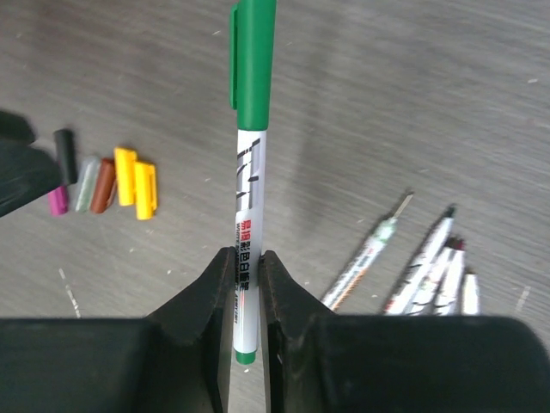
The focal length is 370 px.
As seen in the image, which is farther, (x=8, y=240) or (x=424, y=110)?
(x=8, y=240)

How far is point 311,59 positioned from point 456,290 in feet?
0.55

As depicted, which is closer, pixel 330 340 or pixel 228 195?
pixel 330 340

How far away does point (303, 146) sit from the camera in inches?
9.44

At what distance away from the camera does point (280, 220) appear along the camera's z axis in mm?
252

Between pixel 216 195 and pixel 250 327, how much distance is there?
128 mm

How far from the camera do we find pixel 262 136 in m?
0.12

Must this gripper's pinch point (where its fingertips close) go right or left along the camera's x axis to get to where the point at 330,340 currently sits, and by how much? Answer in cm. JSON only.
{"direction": "right", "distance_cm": 1.7}

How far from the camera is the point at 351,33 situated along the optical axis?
0.730ft

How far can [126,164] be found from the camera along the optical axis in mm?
257

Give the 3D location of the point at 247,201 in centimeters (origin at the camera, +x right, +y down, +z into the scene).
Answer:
(-1.0, -0.2, 12.9)

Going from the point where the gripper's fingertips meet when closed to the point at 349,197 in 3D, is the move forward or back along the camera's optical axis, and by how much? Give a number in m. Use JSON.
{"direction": "forward", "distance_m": 0.091}

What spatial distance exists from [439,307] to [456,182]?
0.251 feet

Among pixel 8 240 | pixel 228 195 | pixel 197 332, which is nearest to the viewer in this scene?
pixel 197 332

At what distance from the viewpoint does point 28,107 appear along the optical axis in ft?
0.91

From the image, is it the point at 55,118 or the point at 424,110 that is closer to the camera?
the point at 424,110

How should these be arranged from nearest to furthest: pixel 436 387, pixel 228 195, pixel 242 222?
pixel 436 387, pixel 242 222, pixel 228 195

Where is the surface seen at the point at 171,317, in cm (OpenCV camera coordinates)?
(-2.2, 2.4, 7.8)

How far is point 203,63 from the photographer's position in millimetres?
243

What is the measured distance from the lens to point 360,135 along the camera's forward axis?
9.12 inches

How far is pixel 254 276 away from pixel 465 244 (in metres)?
0.15

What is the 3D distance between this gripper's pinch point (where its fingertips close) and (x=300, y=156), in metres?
0.11

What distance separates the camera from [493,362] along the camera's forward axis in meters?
0.03

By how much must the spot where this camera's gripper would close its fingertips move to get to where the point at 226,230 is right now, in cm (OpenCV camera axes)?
(-2.3, -0.3, 11.2)

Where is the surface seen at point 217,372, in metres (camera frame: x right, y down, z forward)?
(-0.013, 0.036, 0.080)

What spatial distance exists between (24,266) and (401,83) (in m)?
0.33

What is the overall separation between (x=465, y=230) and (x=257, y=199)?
0.16 meters
